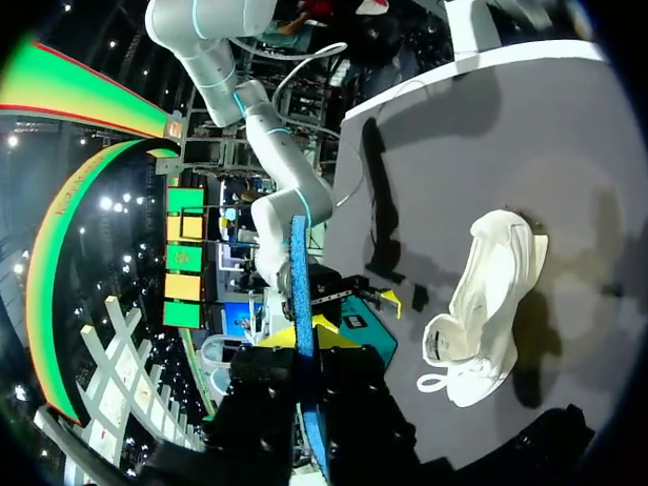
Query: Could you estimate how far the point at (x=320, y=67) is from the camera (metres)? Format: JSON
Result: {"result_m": 2.00}
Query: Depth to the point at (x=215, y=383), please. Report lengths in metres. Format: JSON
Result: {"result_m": 4.66}
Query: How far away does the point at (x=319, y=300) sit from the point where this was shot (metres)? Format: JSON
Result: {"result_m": 0.31}
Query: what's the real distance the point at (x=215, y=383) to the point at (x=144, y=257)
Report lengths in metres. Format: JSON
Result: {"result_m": 4.32}
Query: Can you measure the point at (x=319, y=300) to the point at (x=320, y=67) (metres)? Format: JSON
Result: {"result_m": 2.71}
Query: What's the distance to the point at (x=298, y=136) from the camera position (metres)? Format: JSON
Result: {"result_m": 2.06}
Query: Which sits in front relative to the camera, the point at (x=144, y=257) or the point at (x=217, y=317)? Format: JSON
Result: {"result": "point at (x=144, y=257)"}
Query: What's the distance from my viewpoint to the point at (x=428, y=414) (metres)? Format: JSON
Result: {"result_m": 0.32}
